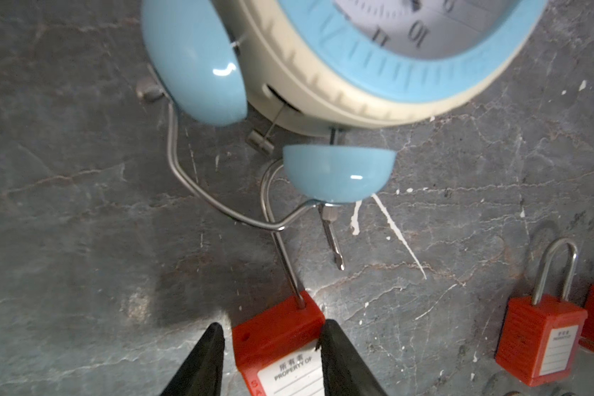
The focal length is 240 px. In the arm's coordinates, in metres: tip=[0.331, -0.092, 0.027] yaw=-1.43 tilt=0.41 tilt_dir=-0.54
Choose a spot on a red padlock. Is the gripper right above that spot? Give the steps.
Red padlock: at (544, 320)
Spot straight below the gripper: (270, 340)
Offset right in the picture ≈ 0.167 m
Offset up in the picture ≈ -0.022 m (measured parallel to the ground, though from here the point appears above the landing spot)
Picture right, in the arm's axes = (cos(yaw), sin(yaw)) = (cos(-1.43), sin(-1.43)) = (0.140, -0.990)
Picture up, in the arm's axes = (-sin(yaw), cos(yaw)) = (0.990, 0.140)
Move = offset right × picture right + offset up × picture up = 0.167 × (0.140, -0.990) + (-0.022) × (0.990, 0.140) = (0.002, -0.168) m
Goal = tip + move = (0.331, -0.092) + (0.002, -0.168) = (0.333, -0.260) m
Length of the move = √(0.002² + (-0.168)²) = 0.168 m
Lined up (within 0.02 m)? 0.168 ≥ 0.02, so no
